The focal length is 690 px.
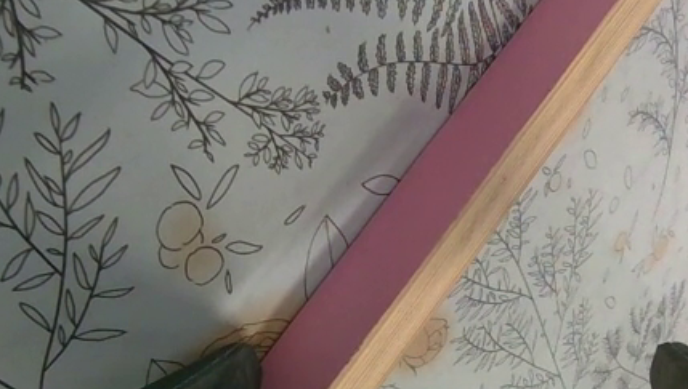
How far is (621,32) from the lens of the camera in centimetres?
16.7

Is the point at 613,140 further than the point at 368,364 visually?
Yes

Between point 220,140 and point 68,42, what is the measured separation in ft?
0.10

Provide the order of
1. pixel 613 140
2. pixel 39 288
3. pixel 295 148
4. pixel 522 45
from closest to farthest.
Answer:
pixel 39 288 < pixel 295 148 < pixel 522 45 < pixel 613 140

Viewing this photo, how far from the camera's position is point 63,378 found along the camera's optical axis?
0.13 meters

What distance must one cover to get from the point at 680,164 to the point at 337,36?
186mm

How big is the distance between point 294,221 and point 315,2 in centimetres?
4.4

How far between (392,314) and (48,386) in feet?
0.21

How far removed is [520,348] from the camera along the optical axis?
0.763 feet

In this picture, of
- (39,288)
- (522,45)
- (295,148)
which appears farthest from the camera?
(522,45)

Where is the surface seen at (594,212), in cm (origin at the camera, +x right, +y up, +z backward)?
(8.8, -0.6, -23.3)

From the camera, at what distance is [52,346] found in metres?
0.13

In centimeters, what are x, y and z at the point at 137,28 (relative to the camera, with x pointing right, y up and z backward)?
(-3.1, 2.6, -11.8)

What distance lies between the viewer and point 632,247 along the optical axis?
0.26m

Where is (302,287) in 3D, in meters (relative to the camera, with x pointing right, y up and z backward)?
(-0.009, -0.021, -0.158)

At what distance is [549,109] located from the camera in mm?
160

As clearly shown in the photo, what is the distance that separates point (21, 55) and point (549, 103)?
0.11 meters

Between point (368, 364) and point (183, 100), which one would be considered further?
point (368, 364)

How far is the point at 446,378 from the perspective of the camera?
0.21 metres

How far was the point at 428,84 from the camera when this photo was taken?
16.1 cm

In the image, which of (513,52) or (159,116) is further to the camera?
(513,52)

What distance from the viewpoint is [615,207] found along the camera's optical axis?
0.24 m

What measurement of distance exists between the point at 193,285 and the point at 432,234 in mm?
51
